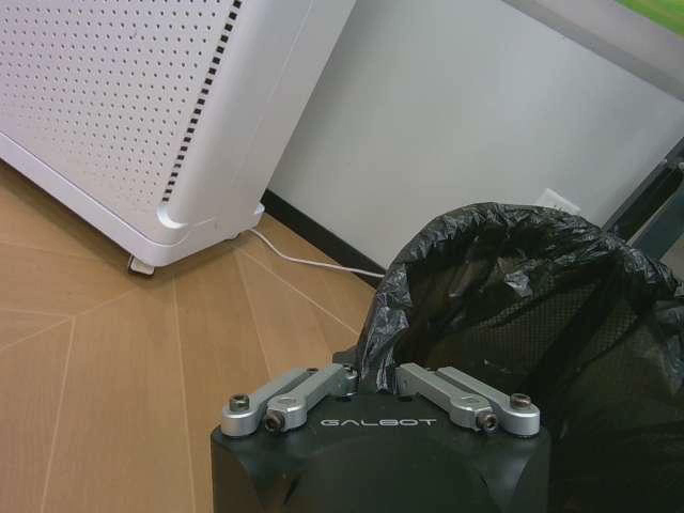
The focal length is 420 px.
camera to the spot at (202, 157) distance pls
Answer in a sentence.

It's roughly 23.1 in from the lens.

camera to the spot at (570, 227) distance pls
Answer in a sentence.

It's roughly 9.6 in from the lens.

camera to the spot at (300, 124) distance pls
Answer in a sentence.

It's roughly 41.4 in from the lens.

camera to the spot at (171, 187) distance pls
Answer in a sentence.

It's roughly 23.8 in from the lens.

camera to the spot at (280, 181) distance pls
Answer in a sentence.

It's roughly 43.9 in from the lens.

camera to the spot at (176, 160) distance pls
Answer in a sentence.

It's roughly 22.9 in from the lens.

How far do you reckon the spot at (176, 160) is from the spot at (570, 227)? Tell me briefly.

20.1 in or so.

